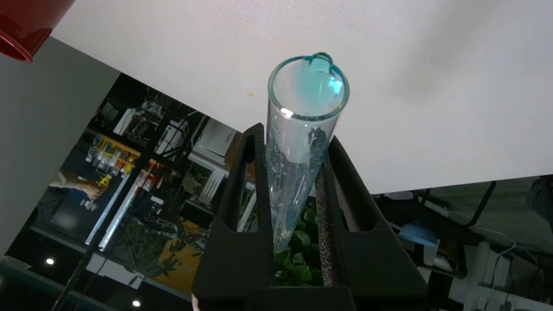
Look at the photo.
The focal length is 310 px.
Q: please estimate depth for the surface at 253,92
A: It's 32.5 centimeters away.
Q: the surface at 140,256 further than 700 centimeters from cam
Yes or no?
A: No.
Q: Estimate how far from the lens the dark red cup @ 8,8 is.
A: That's 17.0 centimeters.
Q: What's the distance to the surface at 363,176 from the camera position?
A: Its depth is about 42.6 centimeters.
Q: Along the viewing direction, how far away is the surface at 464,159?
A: I'd estimate 26.7 centimeters.
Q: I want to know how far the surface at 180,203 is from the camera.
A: It's roughly 272.6 centimeters from the lens.
